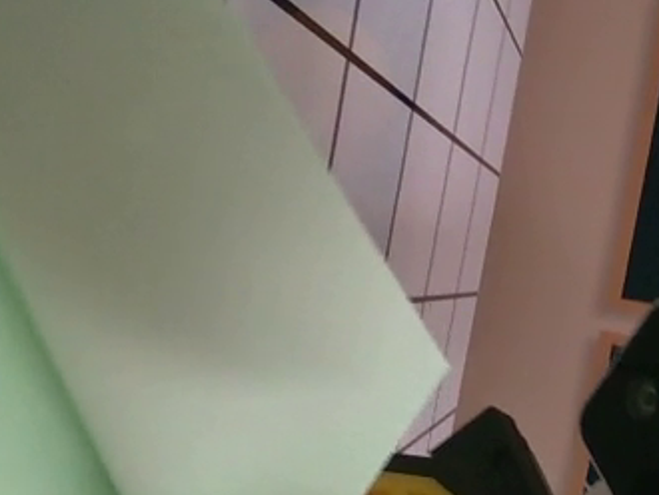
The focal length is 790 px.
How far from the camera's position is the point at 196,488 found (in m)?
0.136

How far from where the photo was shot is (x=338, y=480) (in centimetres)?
13.8

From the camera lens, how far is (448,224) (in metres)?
0.526

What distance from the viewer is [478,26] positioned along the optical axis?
507mm

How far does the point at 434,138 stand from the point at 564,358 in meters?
0.349

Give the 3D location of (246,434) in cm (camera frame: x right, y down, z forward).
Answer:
(-1.4, 3.1, 12.9)

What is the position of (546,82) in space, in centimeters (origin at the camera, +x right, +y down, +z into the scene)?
(19.3, -14.7, 73.8)

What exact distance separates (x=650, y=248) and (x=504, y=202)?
128mm

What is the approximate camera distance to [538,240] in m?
0.734

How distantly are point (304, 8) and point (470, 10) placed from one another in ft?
0.803

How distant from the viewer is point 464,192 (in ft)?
1.823

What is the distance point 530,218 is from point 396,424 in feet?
2.076

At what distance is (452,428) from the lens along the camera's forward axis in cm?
68.5

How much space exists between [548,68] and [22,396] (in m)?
0.662

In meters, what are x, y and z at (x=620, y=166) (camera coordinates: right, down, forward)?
(0.252, -0.070, 0.719)

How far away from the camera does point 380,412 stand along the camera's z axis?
12.7 centimetres

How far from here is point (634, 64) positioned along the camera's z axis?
721 millimetres
